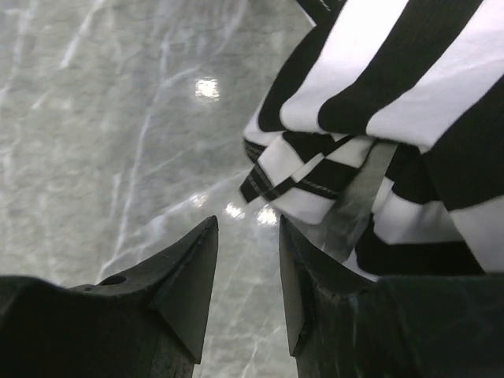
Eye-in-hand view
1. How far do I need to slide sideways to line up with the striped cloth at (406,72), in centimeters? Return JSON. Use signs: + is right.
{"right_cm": 5.2}
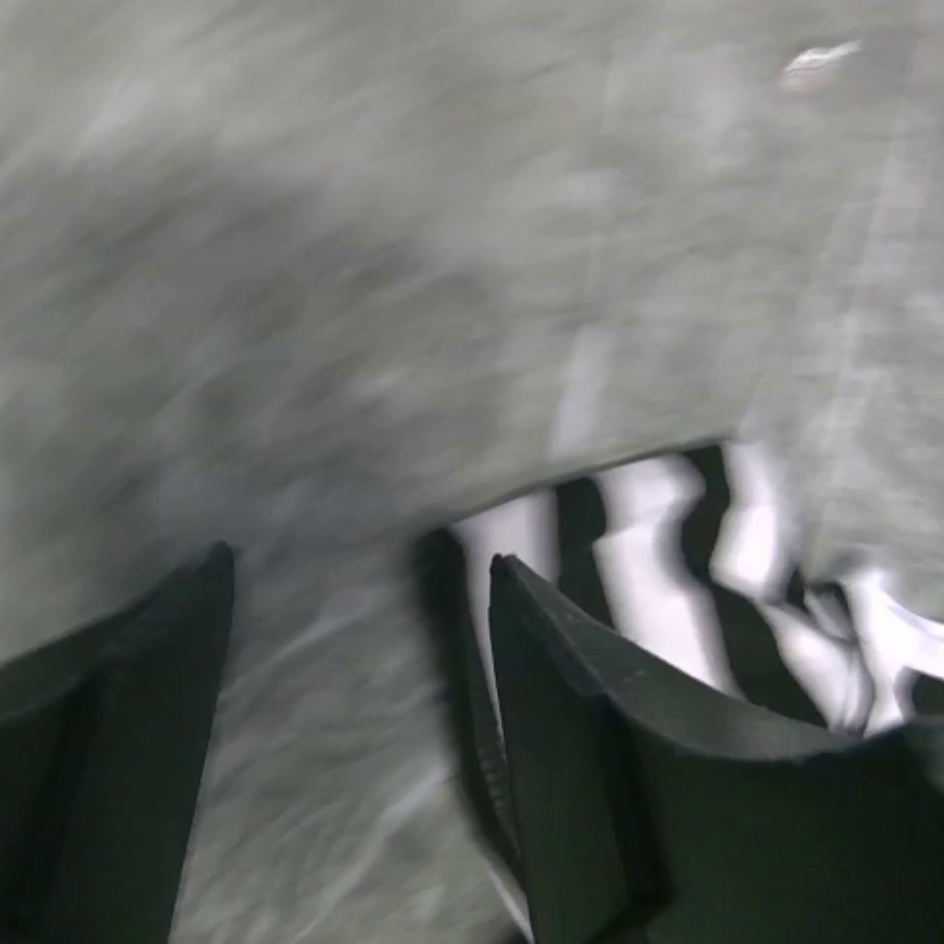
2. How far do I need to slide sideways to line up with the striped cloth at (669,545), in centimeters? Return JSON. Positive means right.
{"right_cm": 8.1}
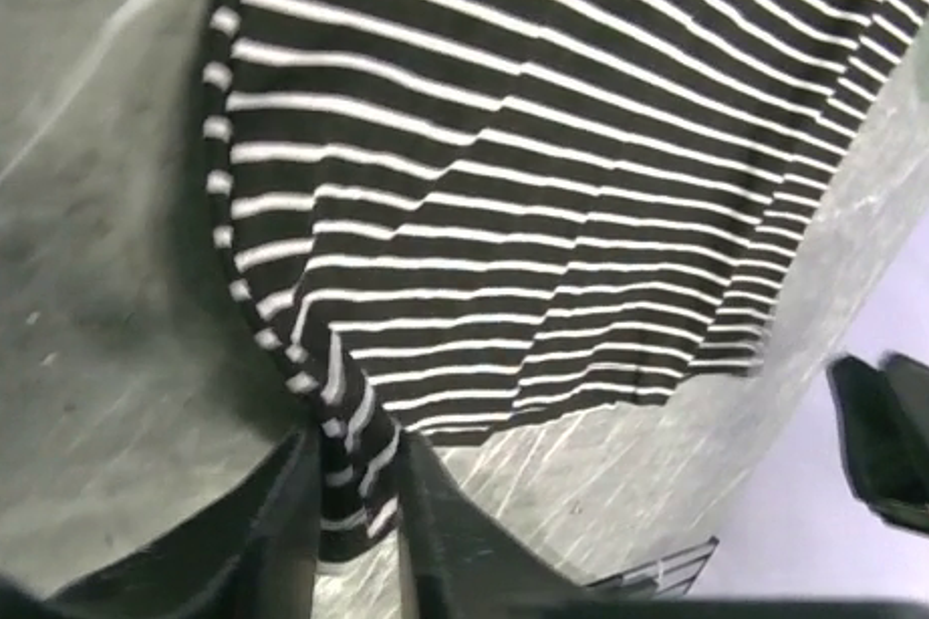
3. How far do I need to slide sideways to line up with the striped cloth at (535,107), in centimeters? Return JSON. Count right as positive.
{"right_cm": 4.5}
